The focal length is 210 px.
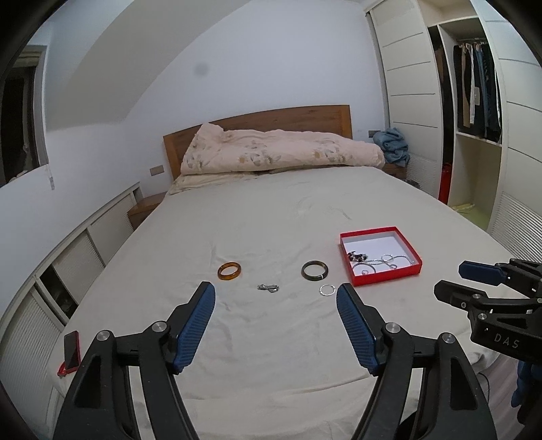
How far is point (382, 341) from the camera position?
2.76 inches

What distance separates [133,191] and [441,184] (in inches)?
117.41

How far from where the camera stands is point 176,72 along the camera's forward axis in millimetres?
1420

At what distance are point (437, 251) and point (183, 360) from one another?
733 millimetres

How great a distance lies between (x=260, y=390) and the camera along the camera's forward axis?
30.0 cm

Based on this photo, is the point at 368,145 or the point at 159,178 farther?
the point at 159,178

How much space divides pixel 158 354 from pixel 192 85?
7.134 ft

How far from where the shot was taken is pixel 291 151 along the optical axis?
1.493m

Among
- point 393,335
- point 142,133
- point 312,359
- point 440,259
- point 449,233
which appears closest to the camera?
point 393,335

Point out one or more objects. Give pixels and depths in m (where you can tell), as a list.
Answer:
- thin silver ring (327, 290)
- wooden headboard (271, 118): 1.733 m
- open wardrobe (474, 101)
- red phone (71, 350)
- red box (386, 275): 0.473 m
- dark bangle (314, 269)

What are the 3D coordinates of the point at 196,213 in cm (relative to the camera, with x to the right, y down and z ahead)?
(-44.3, -9.9, 110.4)

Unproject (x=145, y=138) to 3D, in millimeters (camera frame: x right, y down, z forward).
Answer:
(-1341, -946, 1691)

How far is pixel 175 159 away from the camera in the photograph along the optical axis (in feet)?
5.950

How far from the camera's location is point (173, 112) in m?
1.620

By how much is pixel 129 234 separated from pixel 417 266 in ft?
7.133

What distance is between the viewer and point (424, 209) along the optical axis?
79.4 centimetres

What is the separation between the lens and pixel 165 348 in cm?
6.9

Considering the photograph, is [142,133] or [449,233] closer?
[449,233]
